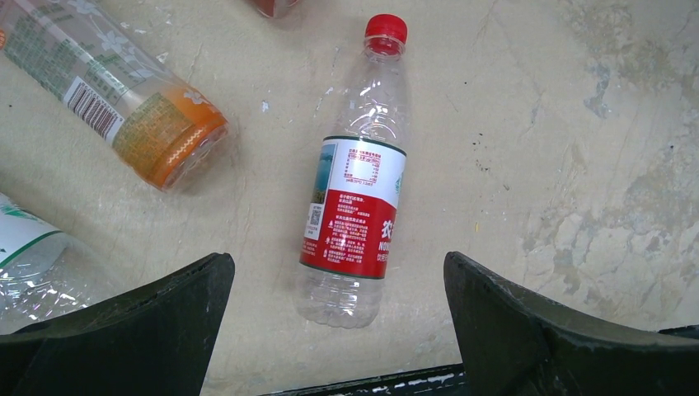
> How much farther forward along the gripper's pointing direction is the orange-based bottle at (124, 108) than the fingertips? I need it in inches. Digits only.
3.6
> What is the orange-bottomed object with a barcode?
It is a plastic drink bottle with a printed wrapper.
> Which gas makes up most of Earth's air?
Nitrogen.
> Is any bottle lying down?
Yes, it is.
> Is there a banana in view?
No, there isn't.
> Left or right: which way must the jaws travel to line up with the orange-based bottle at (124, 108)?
left
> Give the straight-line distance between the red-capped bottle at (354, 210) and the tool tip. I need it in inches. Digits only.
3.4
